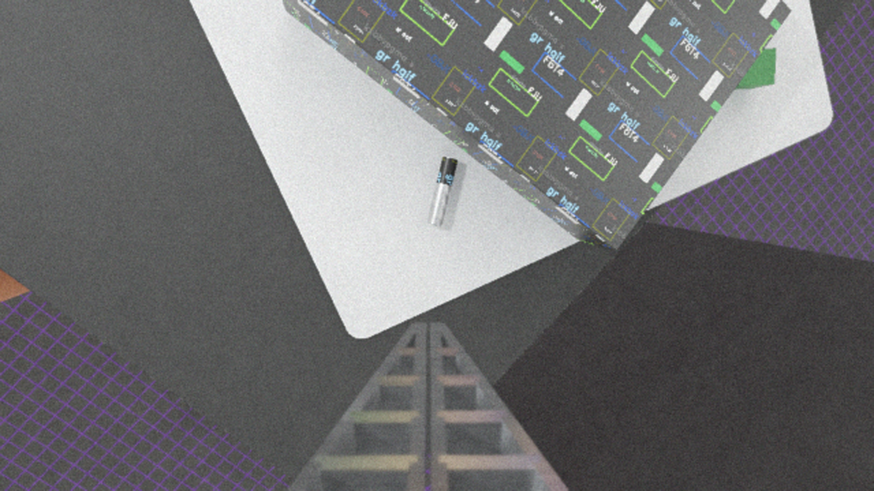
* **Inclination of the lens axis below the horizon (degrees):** 76 degrees
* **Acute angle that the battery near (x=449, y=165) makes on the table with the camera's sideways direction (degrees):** 76 degrees
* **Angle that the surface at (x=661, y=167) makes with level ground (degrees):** 0 degrees
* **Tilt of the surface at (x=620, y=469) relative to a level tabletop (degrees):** 90 degrees
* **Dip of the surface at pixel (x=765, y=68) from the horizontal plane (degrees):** 0 degrees
